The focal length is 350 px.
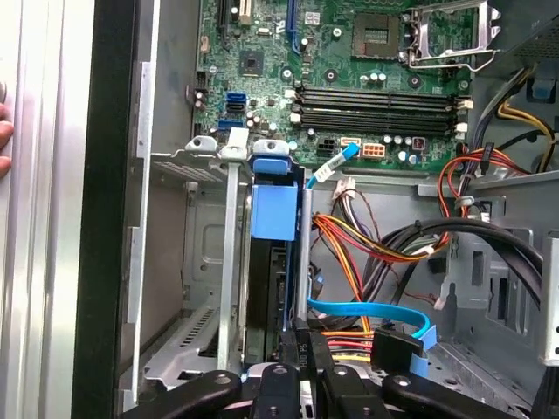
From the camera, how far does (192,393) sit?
0.096 meters

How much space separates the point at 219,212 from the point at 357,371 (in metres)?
0.232

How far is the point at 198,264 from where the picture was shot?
322 millimetres

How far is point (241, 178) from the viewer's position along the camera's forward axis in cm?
17.7

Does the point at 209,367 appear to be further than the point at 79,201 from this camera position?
No

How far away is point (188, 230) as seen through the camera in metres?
0.321

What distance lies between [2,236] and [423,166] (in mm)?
401

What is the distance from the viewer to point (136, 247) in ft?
0.519

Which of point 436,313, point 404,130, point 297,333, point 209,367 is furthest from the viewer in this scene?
point 436,313

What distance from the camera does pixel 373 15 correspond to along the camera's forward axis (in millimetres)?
305

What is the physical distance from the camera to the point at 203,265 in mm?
322

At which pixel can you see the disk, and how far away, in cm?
[273,215], 16.8 cm

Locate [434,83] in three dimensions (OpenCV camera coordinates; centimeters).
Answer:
(13.9, -11.7, 30.7)

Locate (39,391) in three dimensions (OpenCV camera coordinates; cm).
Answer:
(-23.1, 17.1, 32.9)

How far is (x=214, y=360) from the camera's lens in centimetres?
20.0

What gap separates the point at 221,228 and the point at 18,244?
19.7cm

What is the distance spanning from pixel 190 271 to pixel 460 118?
27.1 cm

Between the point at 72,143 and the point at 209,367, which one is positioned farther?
the point at 72,143
